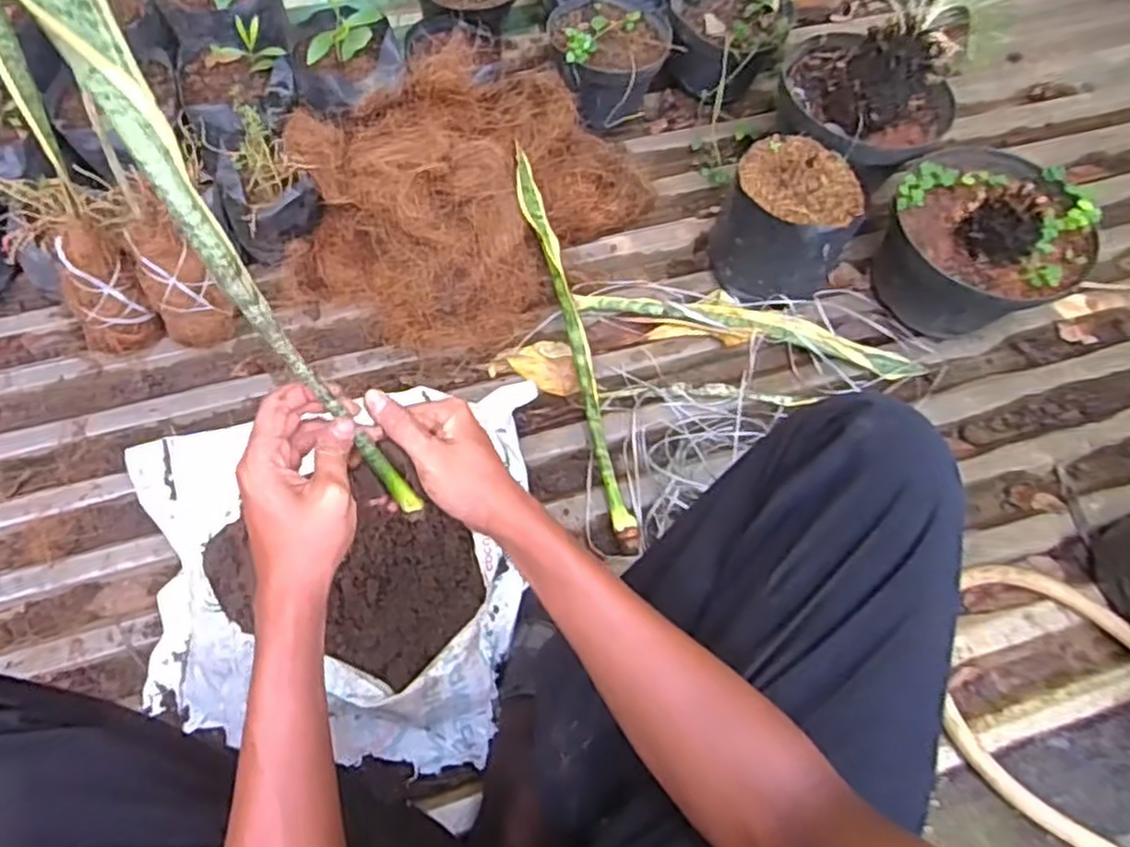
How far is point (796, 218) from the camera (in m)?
0.861
